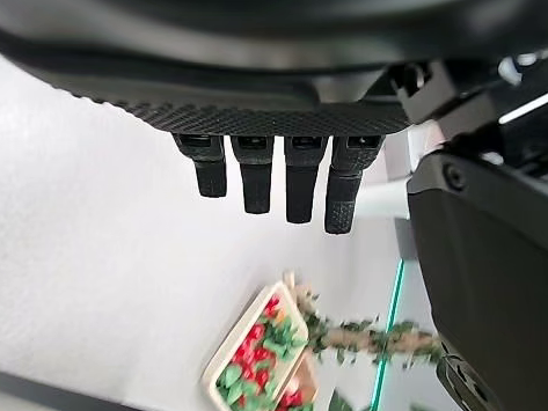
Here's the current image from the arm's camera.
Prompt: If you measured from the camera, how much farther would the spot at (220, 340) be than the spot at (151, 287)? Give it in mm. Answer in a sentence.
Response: From the camera, the spot at (220, 340) is more distant than the spot at (151, 287) by 204 millimetres.

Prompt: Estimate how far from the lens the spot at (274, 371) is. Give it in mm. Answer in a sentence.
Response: From the viewpoint of this photo, the spot at (274, 371) is 1177 millimetres away.

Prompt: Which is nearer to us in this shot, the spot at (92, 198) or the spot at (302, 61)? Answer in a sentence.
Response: The spot at (92, 198) and the spot at (302, 61) differ in depth, and the closer of them is the spot at (302, 61).

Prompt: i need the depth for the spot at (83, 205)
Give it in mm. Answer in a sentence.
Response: Measured from the camera, the spot at (83, 205) is 738 millimetres away.

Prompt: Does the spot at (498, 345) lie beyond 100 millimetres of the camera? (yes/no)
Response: No

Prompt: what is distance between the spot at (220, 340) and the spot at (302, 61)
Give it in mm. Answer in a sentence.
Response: The real-world distance between the spot at (220, 340) and the spot at (302, 61) is approximately 1111 millimetres.

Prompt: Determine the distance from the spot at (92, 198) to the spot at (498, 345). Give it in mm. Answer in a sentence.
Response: As the crow flies, the spot at (92, 198) to the spot at (498, 345) is 812 millimetres.

